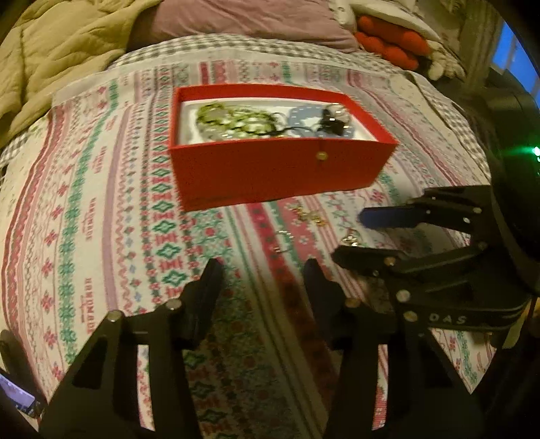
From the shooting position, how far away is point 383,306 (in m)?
0.118

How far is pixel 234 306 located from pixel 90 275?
0.104 metres

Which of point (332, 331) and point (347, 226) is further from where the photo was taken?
point (347, 226)

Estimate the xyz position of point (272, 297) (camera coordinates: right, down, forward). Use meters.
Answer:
(0.007, 0.052, 0.119)

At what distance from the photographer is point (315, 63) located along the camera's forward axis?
328mm

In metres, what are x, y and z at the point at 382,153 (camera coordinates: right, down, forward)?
(0.103, -0.051, 0.151)

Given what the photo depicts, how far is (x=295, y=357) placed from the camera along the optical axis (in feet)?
0.317

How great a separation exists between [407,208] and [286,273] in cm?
10.5

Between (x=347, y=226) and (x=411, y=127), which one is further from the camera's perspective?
(x=411, y=127)

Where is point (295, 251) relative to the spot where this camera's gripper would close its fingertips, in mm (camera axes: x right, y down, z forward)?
(24, -8, 12)

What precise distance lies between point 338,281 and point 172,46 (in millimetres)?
490

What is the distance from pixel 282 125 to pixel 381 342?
15.9cm

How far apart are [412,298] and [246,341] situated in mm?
88

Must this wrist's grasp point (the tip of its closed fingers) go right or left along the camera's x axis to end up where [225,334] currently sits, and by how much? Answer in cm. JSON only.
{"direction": "left", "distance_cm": 1.9}

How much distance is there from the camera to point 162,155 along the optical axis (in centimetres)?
17.0

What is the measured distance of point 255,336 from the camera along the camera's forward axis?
0.336 ft

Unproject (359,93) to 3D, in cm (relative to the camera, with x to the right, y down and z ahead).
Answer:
(19.1, -23.1, 32.2)

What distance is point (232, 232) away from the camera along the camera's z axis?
0.140 m

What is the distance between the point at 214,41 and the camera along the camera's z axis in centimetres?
32.0

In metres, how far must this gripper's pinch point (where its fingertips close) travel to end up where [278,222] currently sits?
0.038

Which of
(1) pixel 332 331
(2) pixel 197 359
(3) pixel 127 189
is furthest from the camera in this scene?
(3) pixel 127 189

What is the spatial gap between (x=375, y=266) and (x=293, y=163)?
8.5 centimetres

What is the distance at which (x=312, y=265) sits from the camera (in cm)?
10.9

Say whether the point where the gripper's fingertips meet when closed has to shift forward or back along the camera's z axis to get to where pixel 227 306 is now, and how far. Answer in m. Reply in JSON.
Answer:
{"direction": "back", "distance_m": 0.020}

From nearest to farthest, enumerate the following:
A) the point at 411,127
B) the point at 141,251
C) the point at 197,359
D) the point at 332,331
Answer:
the point at 332,331 → the point at 197,359 → the point at 141,251 → the point at 411,127

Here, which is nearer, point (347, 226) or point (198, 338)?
point (198, 338)

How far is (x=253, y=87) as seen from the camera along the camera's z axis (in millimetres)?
166
